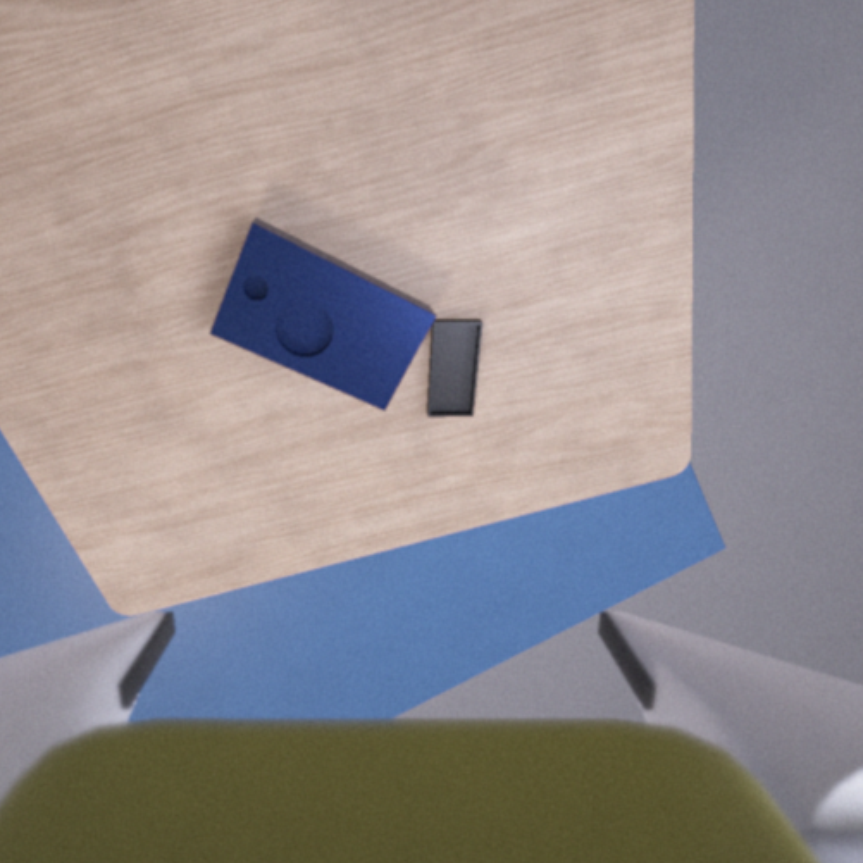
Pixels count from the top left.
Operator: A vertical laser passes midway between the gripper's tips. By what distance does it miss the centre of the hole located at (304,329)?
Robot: 0.038m.
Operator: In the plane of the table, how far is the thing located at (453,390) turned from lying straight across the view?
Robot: 87 deg.
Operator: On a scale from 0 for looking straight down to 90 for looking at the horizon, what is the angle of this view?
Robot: 26 deg.
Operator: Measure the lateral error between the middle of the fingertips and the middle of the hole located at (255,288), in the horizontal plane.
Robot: 0.051m.
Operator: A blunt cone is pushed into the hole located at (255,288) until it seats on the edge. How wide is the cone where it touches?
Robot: 0.015m.
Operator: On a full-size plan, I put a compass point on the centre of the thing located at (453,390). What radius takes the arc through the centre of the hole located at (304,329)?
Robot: 0.111m.
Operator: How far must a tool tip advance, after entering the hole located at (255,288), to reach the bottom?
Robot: 0.010m.
